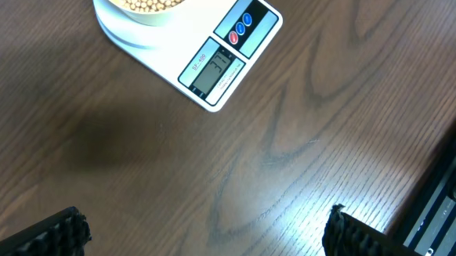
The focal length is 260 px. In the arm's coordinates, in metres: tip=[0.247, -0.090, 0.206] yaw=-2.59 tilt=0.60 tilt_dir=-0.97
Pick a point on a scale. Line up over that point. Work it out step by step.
Scale: at (221, 62)
Spot straight below the gripper: (212, 189)
Error right in the picture ~ 0.010 m
Error up in the picture ~ 0.151 m
Picture right, in the arm's axes = (cos(yaw), sin(yaw)) = (cos(-2.59), sin(-2.59)) = (-0.852, -0.524)
Picture up, in the arm's axes = (-sin(yaw), cos(yaw)) = (0.524, -0.852)
Move = error right * picture right + error up * picture up = 0.010 * (-0.852, -0.524) + 0.151 * (0.524, -0.852) = (0.071, -0.134) m
Target = tip + move = (0.247, -0.090) + (0.071, -0.134) = (0.318, -0.224) m
Length of the move = sqrt(0.071**2 + (-0.134)**2) = 0.152 m
Lined up before the move (within 0.02 m)? 0.152 >= 0.02, so no
